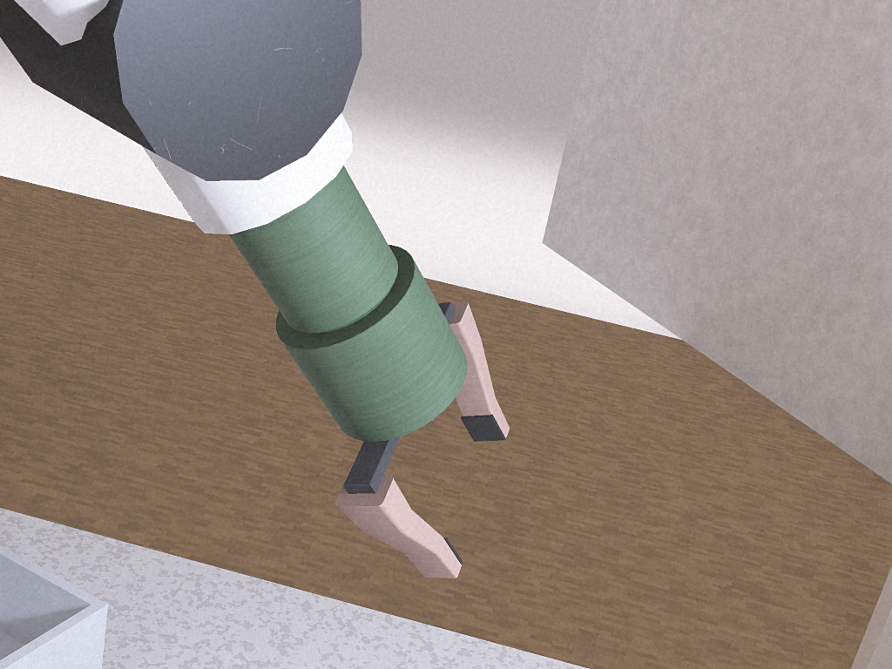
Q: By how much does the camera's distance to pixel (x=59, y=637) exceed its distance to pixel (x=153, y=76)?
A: 459 mm
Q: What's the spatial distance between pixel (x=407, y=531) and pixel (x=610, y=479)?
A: 3110 mm
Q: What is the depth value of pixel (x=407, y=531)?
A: 456 mm
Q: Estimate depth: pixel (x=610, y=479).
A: 3491 mm
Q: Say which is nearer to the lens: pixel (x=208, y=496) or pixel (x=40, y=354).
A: Pixel (x=208, y=496)
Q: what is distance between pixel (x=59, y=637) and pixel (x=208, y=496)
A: 2183 mm
